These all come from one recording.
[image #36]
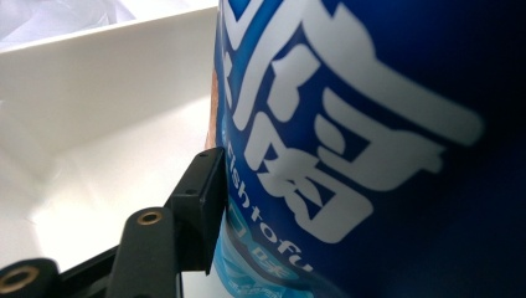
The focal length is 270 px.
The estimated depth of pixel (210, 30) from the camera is 0.20m.
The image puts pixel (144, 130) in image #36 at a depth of 0.21m.
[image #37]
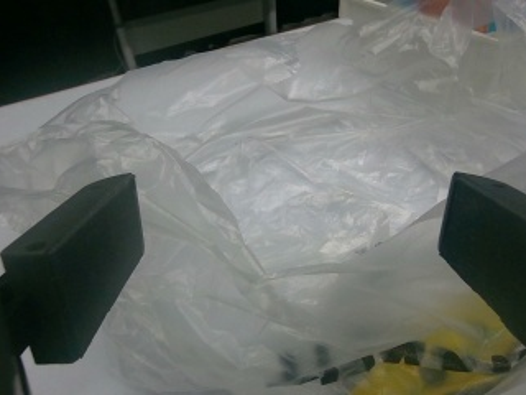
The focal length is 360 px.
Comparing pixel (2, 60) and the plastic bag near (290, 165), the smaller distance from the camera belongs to the plastic bag near (290, 165).
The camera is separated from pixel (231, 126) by 0.31m.
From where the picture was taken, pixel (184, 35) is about 1.54m away.
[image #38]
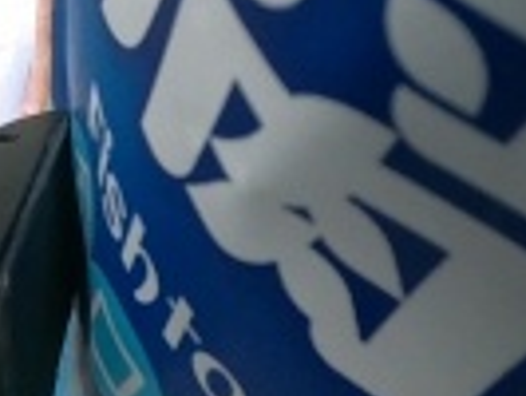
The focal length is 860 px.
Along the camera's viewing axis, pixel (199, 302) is 0.07m out.
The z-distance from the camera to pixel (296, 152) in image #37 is 0.30m.
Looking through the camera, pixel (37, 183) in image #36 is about 0.17m away.
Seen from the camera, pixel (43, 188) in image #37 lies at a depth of 0.15m.
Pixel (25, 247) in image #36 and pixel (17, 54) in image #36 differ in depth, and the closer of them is pixel (17, 54) in image #36.
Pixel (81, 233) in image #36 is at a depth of 0.16m.
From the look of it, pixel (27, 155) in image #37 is 0.15m from the camera.
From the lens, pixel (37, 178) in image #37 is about 0.15m away.
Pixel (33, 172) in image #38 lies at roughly 0.09m from the camera.
